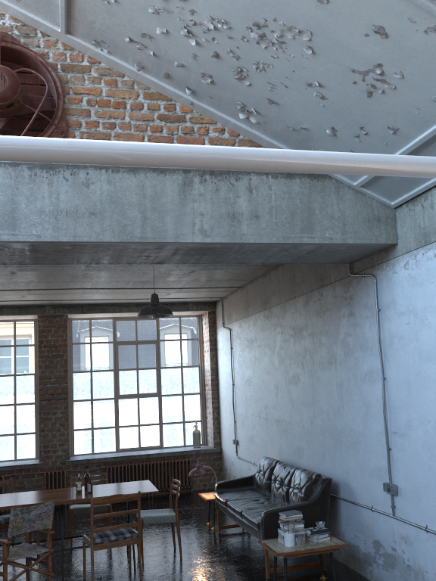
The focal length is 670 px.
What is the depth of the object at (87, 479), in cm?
861.3
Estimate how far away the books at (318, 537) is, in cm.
725.5
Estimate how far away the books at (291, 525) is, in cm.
725.1
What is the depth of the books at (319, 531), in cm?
725.8
